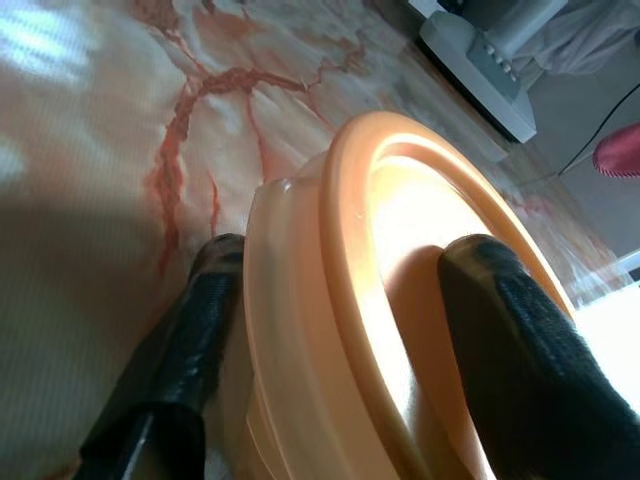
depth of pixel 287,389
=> approximately 0.065 m
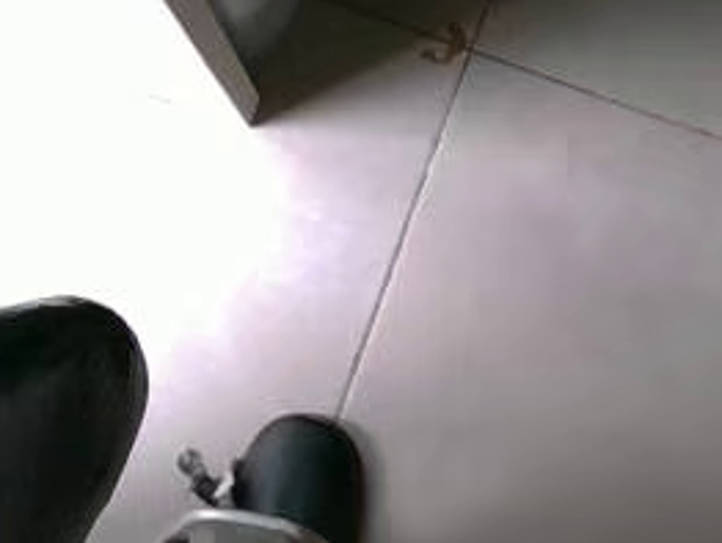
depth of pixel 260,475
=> approximately 0.621 m
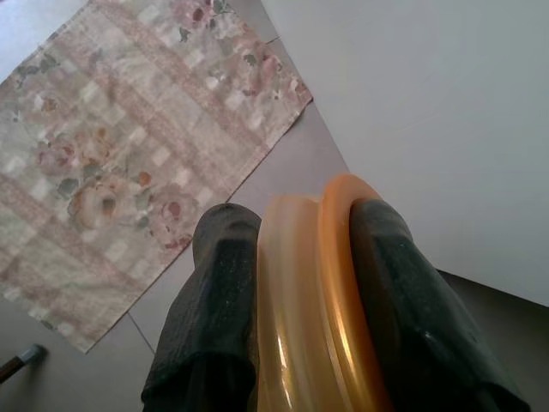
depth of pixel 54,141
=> approximately 0.581 m
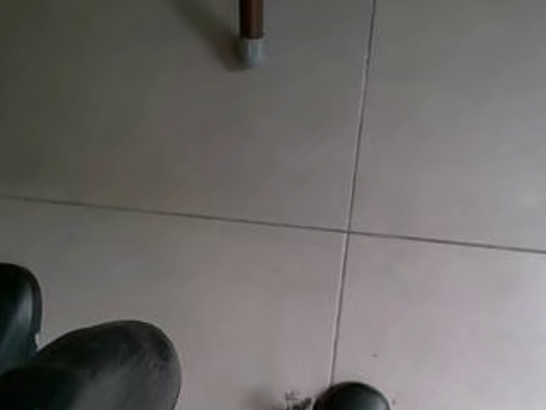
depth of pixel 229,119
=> approximately 0.673 m
